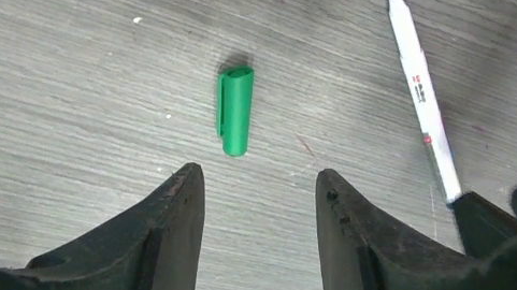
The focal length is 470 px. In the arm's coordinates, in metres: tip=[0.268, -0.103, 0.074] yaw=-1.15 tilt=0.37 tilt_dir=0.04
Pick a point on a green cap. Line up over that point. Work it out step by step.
Green cap: pixel (237, 114)
Where the gripper would land: (241, 101)
Offset right in the picture ≈ -0.002 m
Offset up in the picture ≈ -0.006 m
Picture right, in the arm's axes = (cos(yaw), sin(yaw)) = (cos(-1.15), sin(-1.15)) = (0.408, -0.913)
Picture up, in the arm's axes = (-sin(yaw), cos(yaw)) = (0.913, 0.408)
Move = offset right × picture right + offset up × picture up = -0.002 × (0.408, -0.913) + (-0.006) × (0.913, 0.408) = (-0.006, -0.001) m
Goal = tip + move = (0.268, -0.103) + (-0.006, -0.001) = (0.262, -0.104) m
Length of the move = √((-0.006)² + (-0.001)²) = 0.006 m
Already lined up (within 0.02 m)? 0.006 < 0.02, so yes
